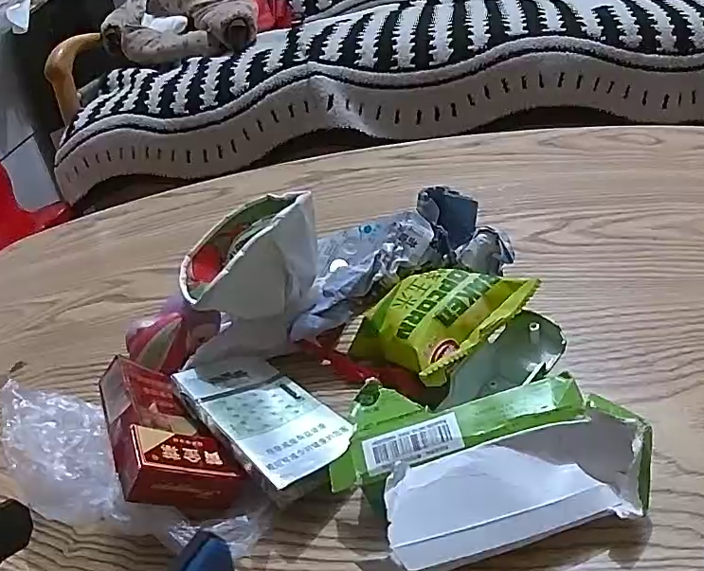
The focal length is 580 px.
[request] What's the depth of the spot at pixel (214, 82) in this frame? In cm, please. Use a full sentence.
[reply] The distance between the lens and the spot at pixel (214, 82) is 103.6 cm.
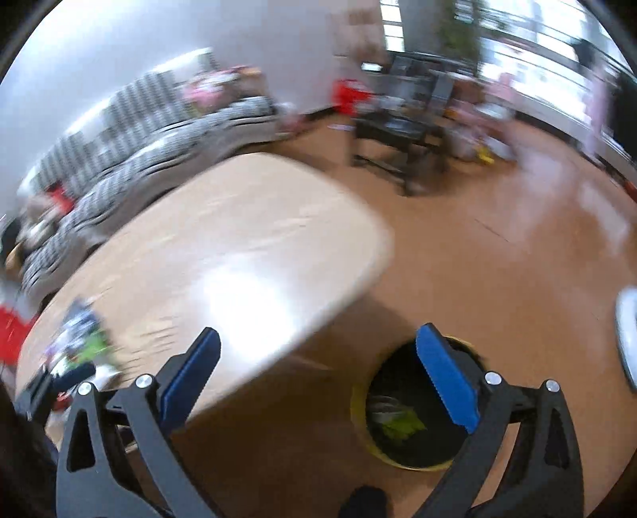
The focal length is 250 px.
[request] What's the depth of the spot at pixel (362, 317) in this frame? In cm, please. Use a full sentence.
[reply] The distance between the lens and the spot at pixel (362, 317) is 70.8 cm.
